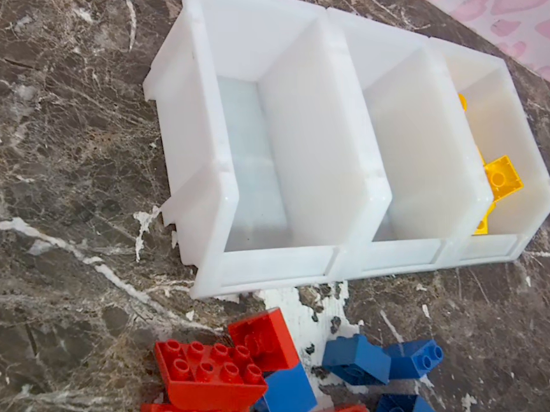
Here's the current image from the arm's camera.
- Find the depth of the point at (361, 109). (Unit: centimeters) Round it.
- Maybe 32 cm.
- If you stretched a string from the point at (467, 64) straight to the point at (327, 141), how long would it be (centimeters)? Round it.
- Estimated: 21 cm.
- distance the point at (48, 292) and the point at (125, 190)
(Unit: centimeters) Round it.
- approx 8 cm
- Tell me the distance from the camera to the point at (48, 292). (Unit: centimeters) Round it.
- Close to 22 cm.
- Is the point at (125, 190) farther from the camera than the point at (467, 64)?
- nope
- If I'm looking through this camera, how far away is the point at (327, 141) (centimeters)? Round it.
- I'd say 32 cm.
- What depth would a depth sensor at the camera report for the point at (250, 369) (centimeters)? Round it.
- It's roughly 25 cm from the lens.
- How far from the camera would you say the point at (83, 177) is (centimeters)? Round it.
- The point at (83, 177) sits about 26 cm away.
